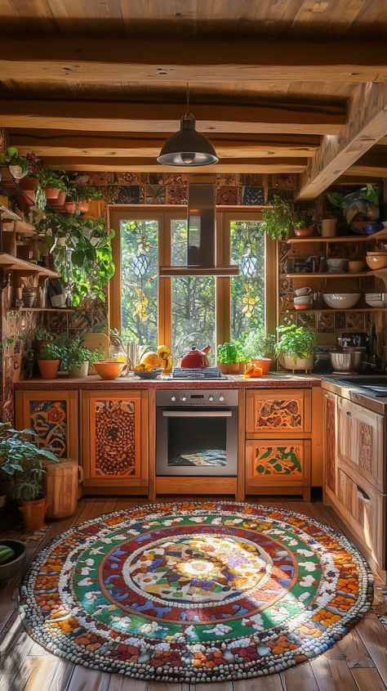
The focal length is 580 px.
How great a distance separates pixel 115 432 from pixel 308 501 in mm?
1491

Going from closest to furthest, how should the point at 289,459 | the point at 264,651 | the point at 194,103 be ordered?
the point at 264,651 < the point at 194,103 < the point at 289,459

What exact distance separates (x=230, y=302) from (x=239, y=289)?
0.14 meters

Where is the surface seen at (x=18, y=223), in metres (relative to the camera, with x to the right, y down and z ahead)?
(-1.13, -0.78, 3.74)

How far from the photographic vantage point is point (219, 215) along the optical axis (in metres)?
4.92

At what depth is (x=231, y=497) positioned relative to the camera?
169 inches

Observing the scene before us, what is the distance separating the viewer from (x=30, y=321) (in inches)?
177

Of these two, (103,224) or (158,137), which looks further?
(103,224)

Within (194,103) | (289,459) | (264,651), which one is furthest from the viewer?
(289,459)

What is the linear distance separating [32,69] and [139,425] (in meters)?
2.41

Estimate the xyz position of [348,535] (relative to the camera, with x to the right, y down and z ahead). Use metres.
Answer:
(0.95, 1.16, 3.56)

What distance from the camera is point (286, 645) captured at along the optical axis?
231 cm

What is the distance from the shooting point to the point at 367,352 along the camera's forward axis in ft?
15.0

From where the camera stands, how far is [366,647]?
7.60ft

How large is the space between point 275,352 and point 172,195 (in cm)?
156

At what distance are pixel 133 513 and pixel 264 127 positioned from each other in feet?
8.58

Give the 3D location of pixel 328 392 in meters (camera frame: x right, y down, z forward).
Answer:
(0.94, 0.33, 4.05)

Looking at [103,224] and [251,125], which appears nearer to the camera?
[251,125]

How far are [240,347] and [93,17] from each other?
2.84 metres

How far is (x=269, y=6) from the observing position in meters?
2.33

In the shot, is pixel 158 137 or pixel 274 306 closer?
pixel 158 137

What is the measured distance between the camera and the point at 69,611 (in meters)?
2.59

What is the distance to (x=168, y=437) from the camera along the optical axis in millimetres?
4188
